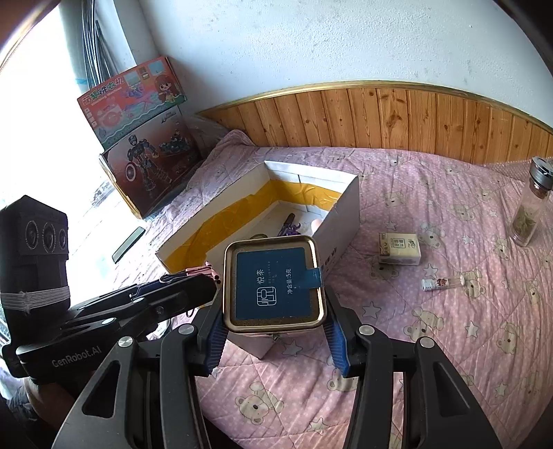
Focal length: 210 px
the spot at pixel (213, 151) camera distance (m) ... 0.83
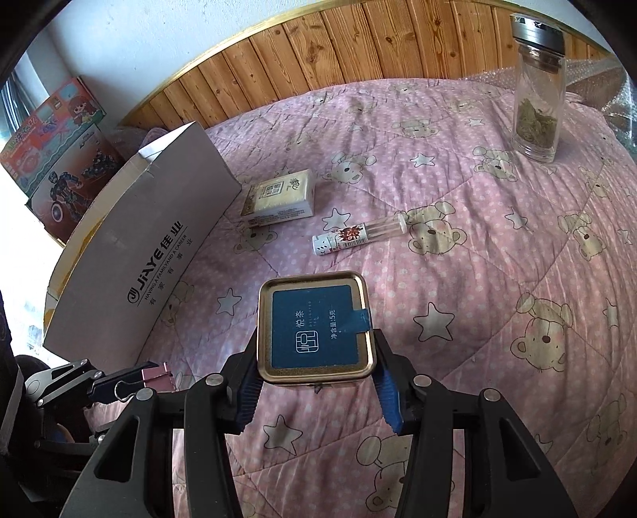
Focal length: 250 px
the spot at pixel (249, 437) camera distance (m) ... 0.14
